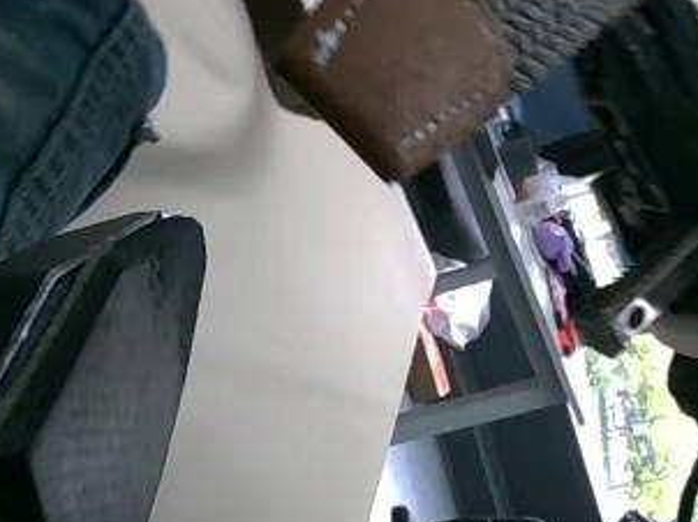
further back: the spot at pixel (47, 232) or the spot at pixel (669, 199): The spot at pixel (47, 232).
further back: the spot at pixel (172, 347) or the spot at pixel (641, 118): The spot at pixel (641, 118).
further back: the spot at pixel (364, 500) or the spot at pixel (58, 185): The spot at pixel (364, 500).
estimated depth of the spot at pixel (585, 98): 241 millimeters.
